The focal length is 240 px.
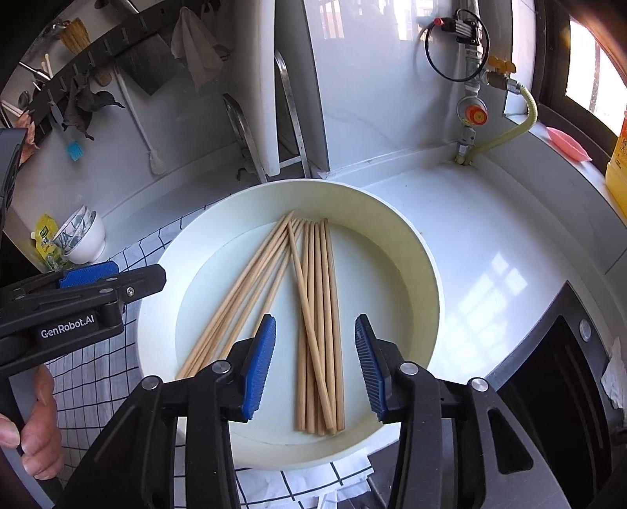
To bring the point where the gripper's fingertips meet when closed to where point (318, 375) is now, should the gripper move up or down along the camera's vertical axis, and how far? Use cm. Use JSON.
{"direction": "down", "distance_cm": 5.4}

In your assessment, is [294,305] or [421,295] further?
[294,305]

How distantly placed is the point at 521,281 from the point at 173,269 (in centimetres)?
44.6

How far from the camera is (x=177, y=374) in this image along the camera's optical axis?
20.5cm

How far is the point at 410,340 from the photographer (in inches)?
8.05

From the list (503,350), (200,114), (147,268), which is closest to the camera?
(147,268)

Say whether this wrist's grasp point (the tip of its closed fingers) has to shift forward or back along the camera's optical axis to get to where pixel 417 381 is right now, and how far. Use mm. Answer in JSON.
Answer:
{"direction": "back", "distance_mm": 61}

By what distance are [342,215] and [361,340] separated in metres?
0.20

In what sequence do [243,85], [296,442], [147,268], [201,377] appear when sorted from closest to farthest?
1. [201,377]
2. [147,268]
3. [296,442]
4. [243,85]

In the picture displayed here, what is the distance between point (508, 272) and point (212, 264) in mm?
394

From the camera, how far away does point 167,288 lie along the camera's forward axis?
0.24m

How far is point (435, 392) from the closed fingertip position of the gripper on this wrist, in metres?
0.08

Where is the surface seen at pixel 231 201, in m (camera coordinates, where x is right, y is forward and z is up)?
(-0.101, 0.275, 0.080)

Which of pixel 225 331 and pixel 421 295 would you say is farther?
pixel 225 331

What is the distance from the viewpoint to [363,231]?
0.28 m

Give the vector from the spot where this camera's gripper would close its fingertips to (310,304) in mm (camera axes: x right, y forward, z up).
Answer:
(-5, 106, 0)

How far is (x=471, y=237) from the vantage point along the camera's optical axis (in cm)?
28.8

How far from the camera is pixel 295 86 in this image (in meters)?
0.26

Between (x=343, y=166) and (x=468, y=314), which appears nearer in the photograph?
(x=468, y=314)

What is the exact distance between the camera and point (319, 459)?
11.3 cm

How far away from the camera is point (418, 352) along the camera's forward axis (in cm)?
17.9

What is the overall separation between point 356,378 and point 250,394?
0.15 metres

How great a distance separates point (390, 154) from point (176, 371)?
1.406 feet

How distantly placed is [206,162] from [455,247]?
1.710 feet

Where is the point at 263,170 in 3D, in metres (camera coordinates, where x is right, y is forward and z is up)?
(-0.075, 0.331, 0.143)

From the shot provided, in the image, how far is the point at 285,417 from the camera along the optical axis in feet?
0.59

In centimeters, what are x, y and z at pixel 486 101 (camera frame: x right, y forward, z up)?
(30.5, 26.7, 29.3)
